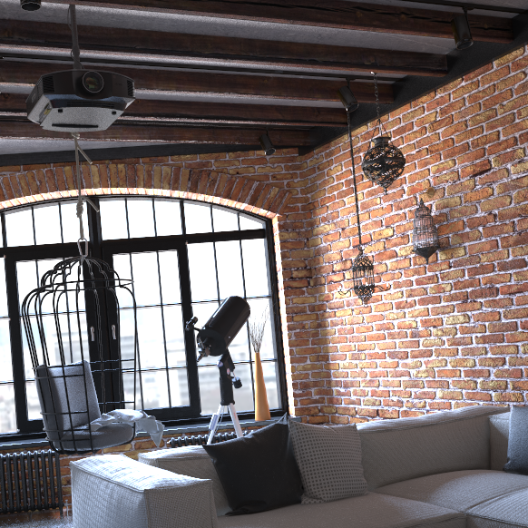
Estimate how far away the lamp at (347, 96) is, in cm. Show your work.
Edges: (346, 79), (347, 113)
Real size ~ 20.7 cm
Size in the image = sqrt((347 - 346)**2 + (113 - 79)**2) = 34 px
Focal length ~ 800 px
Depth = focal length * real size / size in the image = 800 * 20.7 / 34 = 487.1 cm
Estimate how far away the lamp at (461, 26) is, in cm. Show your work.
Edges: (462, 8), (469, 47)
Real size ~ 19.7 cm
Size in the image = sqrt((469 - 462)**2 + (47 - 8)**2) = 40 px
Depth = focal length * real size / size in the image = 800 * 19.7 / 40 = 394.0 cm
